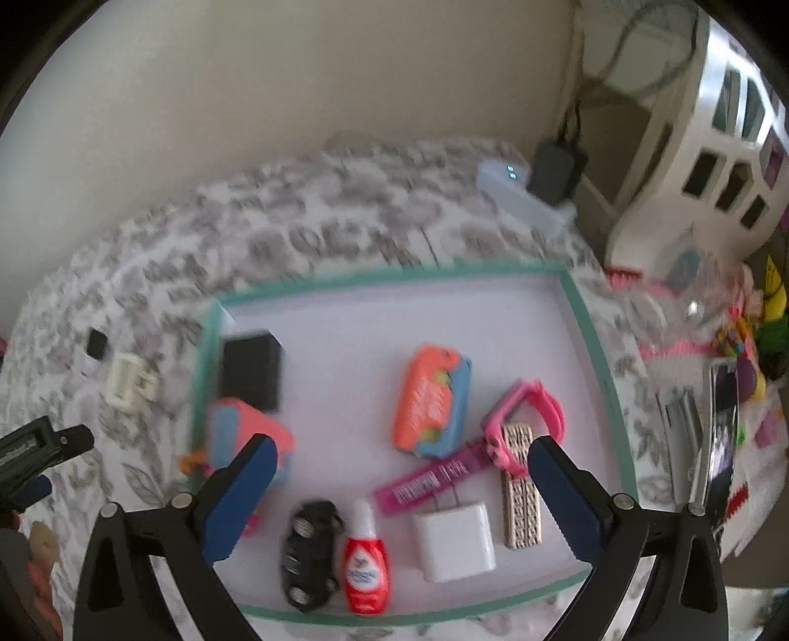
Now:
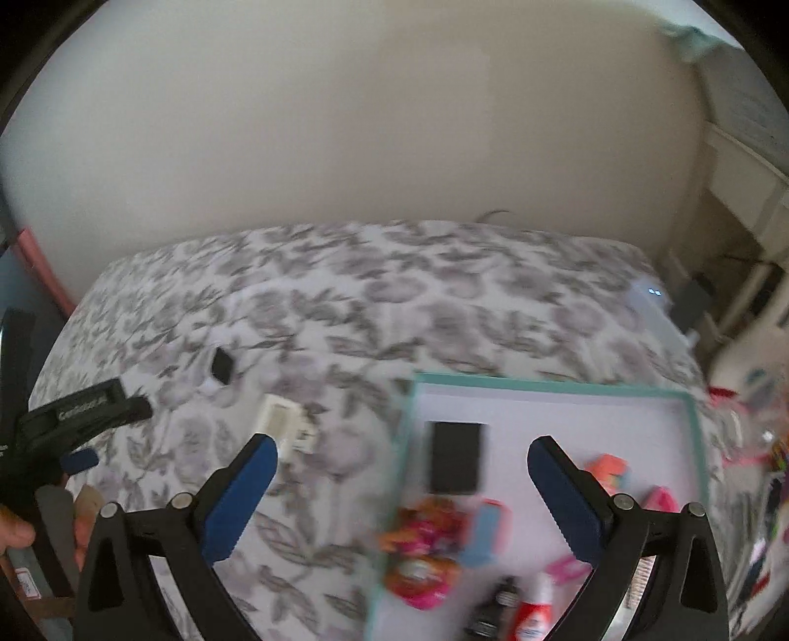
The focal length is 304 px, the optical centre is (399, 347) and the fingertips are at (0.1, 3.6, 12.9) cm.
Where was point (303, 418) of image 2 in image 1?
[147, 368]
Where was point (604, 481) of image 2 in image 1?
[432, 379]
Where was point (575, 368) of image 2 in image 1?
[398, 260]
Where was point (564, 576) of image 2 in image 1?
[393, 504]
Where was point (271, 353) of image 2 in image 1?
[128, 320]
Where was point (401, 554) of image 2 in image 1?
[202, 477]
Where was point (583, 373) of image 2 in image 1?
[408, 263]
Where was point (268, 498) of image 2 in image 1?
[131, 449]
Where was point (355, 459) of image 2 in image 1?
[184, 396]
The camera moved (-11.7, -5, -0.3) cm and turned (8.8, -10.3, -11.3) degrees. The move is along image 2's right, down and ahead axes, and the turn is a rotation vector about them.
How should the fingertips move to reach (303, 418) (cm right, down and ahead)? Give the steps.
In image 1: (147, 368)
Lens distortion: too large to triangulate
Depth by eye: about 26.2 cm
Right of the camera: about -8.8 cm
Down from the camera: about 6.4 cm
Offset = (right, down, depth) - fingertips = (-8.8, 6.4, 26.2) - (0.1, 3.6, 12.9) = (-8.9, 2.8, 13.3) cm
Between the fingers? no
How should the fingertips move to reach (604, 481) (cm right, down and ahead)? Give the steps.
In image 1: (432, 379)
Lens distortion: too large to triangulate
Depth by eye: about 17.9 cm
Right of the camera: about 15.8 cm
Down from the camera: about 10.4 cm
Offset = (right, down, depth) - fingertips = (15.8, 10.4, 17.9) - (0.1, 3.6, 12.9) = (15.7, 6.8, 5.0) cm
Between the fingers? no
